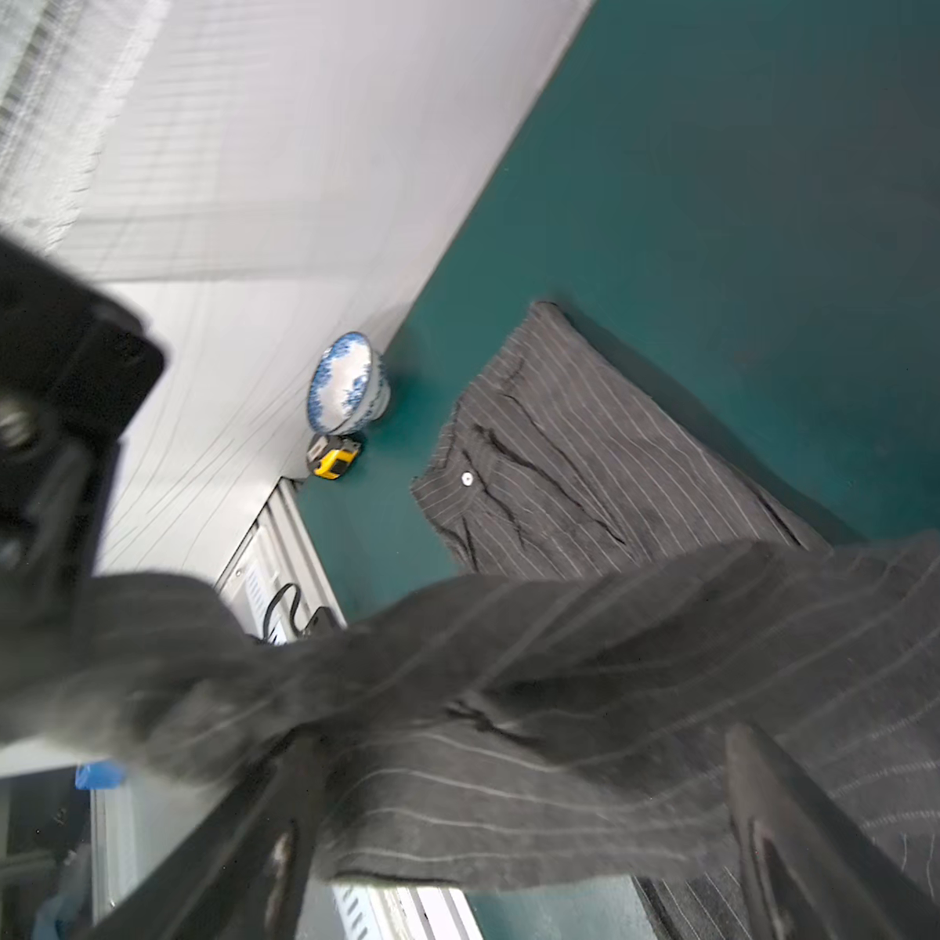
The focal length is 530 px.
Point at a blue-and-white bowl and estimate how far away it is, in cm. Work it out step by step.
Location: (347, 389)
Edge pixels: (348, 333), (348, 433)
Size in pixels = 433 − 333 = 100 px
Actual size ≈ 12.1 cm
Distance = focal length × actual size ÷ size in pixels = 530 × 12.1 ÷ 100 = 64.1 cm
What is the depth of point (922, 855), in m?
0.235
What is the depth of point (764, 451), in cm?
35.8
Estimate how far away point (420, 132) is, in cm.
60.9
